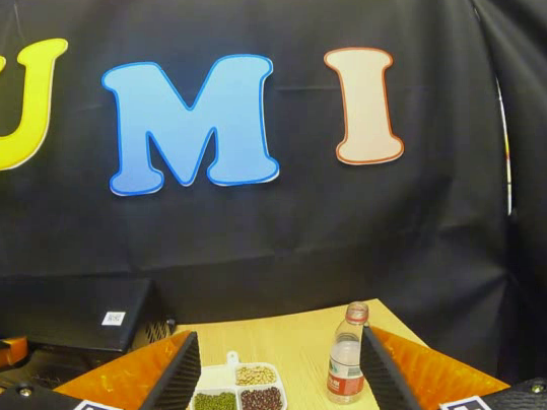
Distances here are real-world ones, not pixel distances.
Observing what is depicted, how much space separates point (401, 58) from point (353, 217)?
0.441 m

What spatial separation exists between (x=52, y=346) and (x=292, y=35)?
0.763 meters

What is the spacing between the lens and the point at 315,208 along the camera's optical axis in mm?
678

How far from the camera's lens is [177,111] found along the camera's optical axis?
1.930ft

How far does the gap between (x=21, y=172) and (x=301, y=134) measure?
610 mm

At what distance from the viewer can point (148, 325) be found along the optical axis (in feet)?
1.536

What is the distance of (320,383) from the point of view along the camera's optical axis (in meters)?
0.479

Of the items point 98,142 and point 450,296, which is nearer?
point 98,142

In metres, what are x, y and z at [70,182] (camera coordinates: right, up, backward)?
(-0.415, 0.051, -0.568)

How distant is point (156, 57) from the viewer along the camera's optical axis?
1.826 ft

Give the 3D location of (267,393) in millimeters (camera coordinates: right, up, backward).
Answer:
(-11, -351, -450)

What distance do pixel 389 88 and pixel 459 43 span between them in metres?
0.272

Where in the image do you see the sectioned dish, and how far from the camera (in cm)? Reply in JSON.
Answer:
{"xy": [237, 394], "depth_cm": 44.7}

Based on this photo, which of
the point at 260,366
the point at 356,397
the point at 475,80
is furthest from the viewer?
the point at 475,80

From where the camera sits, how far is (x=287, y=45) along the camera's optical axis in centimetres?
60.2

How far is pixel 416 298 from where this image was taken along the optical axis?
74.2cm

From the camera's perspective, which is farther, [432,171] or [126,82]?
[432,171]

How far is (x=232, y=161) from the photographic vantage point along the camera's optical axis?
62.9 cm
